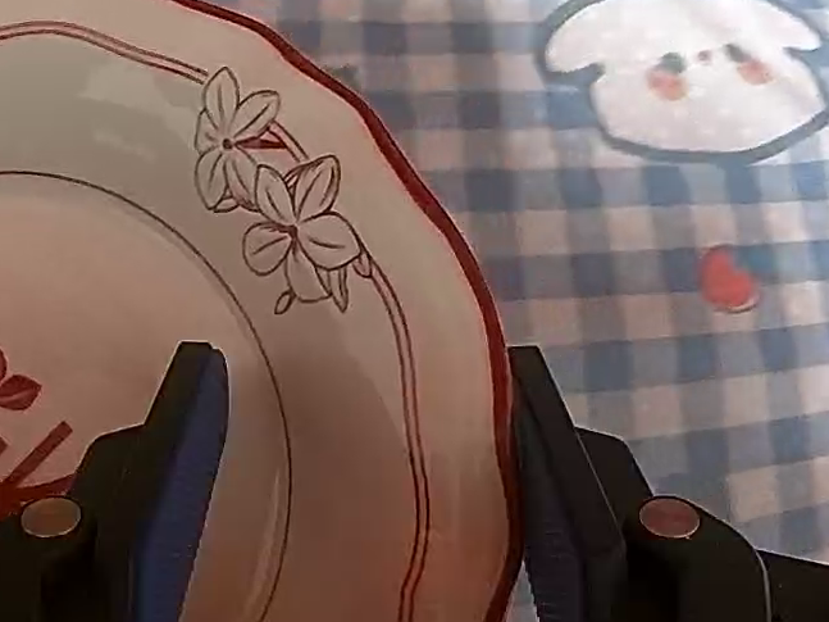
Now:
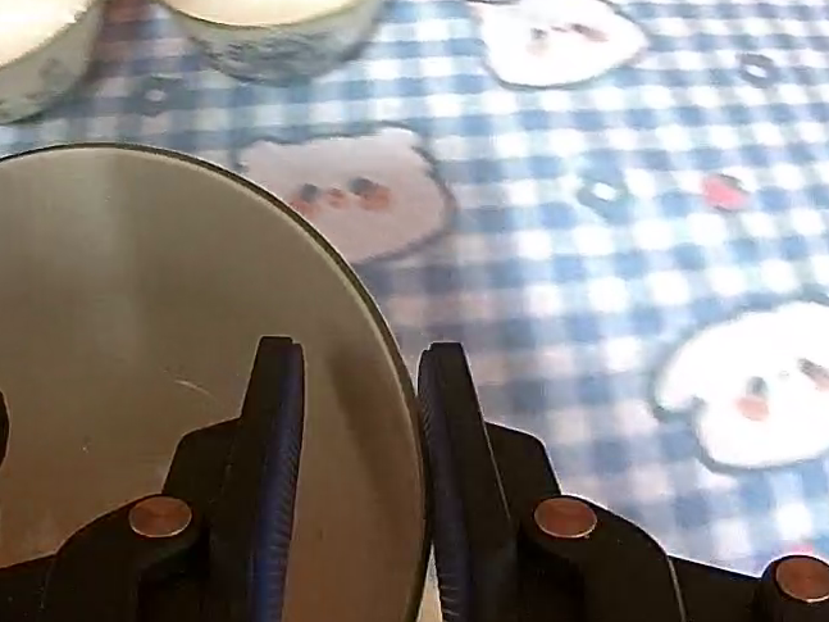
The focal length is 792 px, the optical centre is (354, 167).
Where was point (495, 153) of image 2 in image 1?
out of view
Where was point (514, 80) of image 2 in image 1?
out of view
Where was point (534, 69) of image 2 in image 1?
out of view
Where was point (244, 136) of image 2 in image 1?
out of view
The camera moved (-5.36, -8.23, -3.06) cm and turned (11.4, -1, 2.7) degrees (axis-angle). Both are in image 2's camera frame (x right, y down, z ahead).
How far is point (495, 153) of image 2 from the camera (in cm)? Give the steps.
In image 1: out of view, so can't triangulate
Depth by eye ≈ 38.0 cm
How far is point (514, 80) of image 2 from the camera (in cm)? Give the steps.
In image 1: out of view, so can't triangulate
Depth by eye ≈ 41.2 cm
